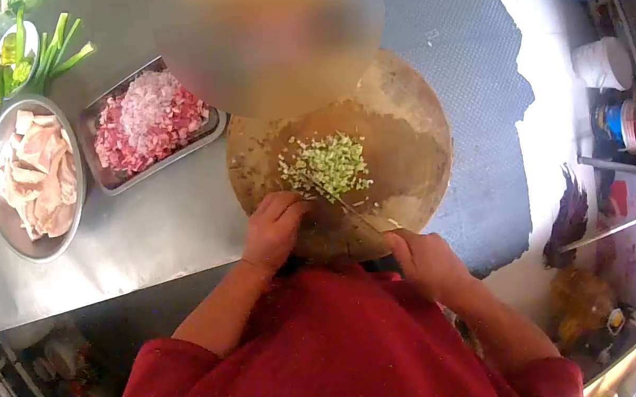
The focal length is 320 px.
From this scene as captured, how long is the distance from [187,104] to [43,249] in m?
0.467

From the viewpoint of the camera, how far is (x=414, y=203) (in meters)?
0.518

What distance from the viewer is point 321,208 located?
522 millimetres

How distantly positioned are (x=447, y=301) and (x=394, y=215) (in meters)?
0.179

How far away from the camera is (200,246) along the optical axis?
2.051 ft

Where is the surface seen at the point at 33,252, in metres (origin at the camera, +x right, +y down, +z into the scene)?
(-0.640, 0.101, 0.510)

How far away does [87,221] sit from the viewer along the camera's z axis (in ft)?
1.971

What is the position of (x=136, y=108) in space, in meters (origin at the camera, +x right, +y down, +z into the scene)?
(-0.302, -0.163, 0.471)

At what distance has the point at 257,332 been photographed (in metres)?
0.397

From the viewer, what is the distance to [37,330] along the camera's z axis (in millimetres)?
1272

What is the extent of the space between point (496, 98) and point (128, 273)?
1.557 m

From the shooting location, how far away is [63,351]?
4.097 feet

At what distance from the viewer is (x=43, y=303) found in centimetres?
62.7

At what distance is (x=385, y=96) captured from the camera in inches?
19.18

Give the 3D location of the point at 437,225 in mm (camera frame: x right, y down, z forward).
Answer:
(538, 111, 1375)

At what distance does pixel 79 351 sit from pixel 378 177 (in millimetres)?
1814
